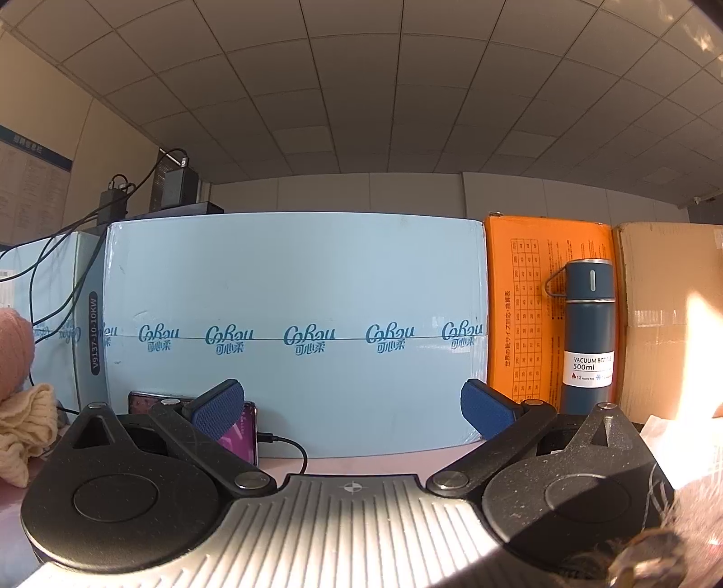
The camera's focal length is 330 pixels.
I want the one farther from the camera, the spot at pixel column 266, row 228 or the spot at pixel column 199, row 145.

the spot at pixel column 199, row 145

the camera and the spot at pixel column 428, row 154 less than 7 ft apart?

no

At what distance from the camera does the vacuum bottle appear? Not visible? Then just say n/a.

1.0 ft

